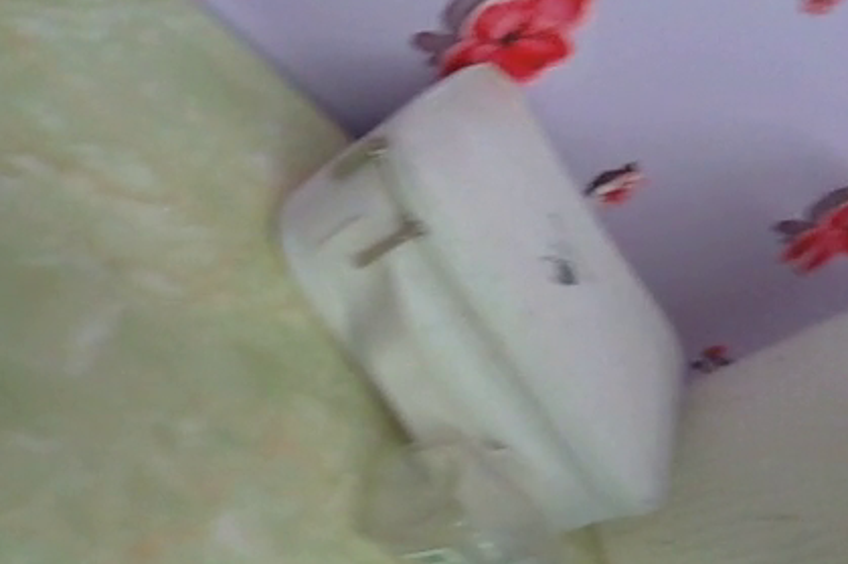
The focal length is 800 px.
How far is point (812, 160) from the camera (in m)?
0.583
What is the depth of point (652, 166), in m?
0.595
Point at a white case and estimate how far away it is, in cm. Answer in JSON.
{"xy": [458, 263], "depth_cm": 38.3}
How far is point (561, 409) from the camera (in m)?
0.399
